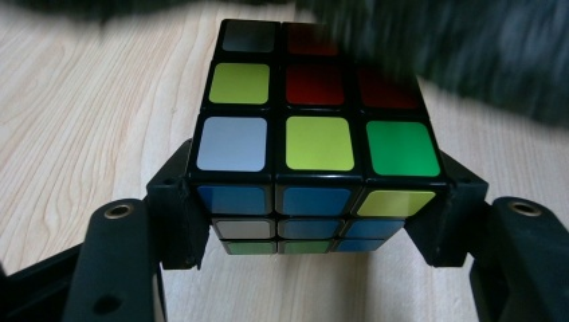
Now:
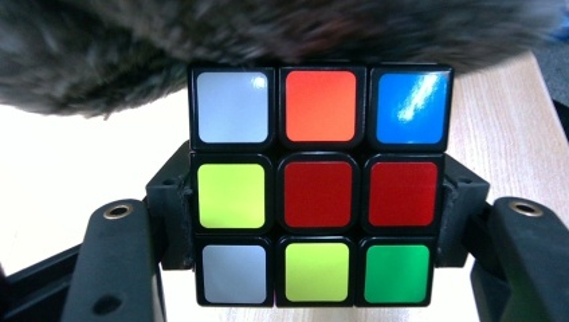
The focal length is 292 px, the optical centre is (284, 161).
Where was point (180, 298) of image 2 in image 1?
hidden
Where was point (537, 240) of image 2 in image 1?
on the gripper
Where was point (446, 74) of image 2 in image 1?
moved
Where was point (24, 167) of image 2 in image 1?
out of view
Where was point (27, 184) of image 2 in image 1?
out of view
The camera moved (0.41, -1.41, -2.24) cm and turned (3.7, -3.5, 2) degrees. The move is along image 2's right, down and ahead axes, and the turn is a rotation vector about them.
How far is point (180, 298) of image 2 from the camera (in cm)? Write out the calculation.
In image 1: hidden, so can't triangulate
Depth by eye ≈ 16.3 cm
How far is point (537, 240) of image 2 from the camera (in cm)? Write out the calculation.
In image 1: it moves with the camera, so can't triangulate
Depth by eye ≈ 5.8 cm
